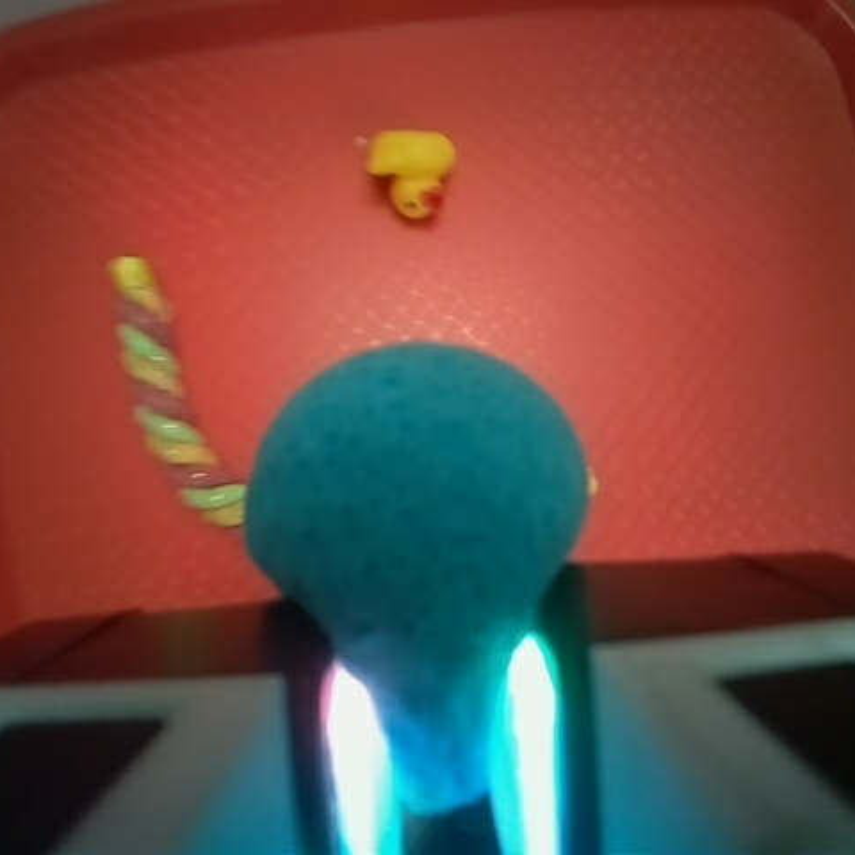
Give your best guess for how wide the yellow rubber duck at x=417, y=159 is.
Something like 27 mm.
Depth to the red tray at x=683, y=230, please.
231 mm from the camera.
